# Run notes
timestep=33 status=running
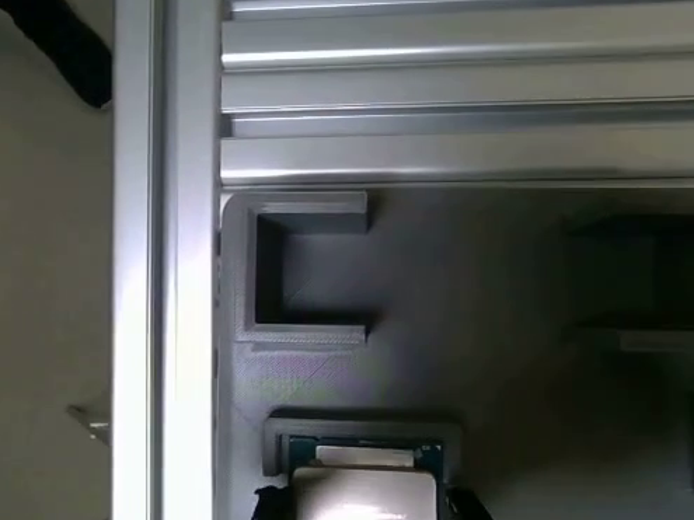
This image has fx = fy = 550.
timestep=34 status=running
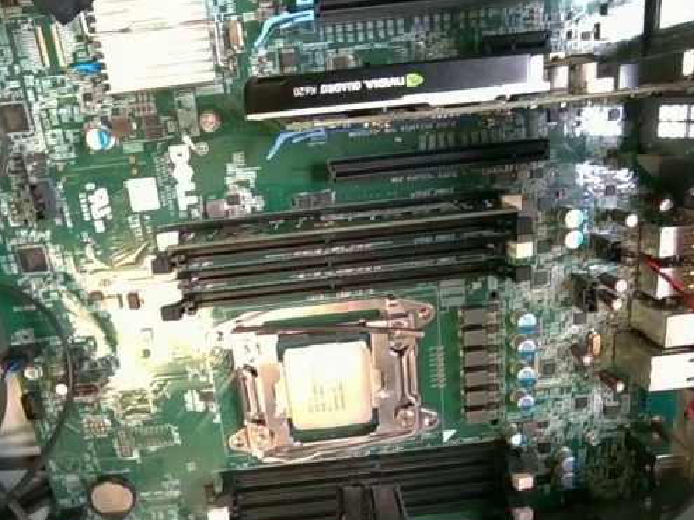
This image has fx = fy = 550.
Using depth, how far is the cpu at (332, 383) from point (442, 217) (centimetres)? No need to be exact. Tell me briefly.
Roughly 9 cm.
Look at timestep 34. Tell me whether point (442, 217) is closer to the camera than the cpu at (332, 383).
Yes
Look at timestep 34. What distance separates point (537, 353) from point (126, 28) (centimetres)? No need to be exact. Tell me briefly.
23 cm or so.
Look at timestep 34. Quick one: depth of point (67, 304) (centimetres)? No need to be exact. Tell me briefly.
Close to 24 cm.
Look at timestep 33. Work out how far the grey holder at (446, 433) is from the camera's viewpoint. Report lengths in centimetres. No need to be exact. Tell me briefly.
That's 16 cm.
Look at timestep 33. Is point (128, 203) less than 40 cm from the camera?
Yes
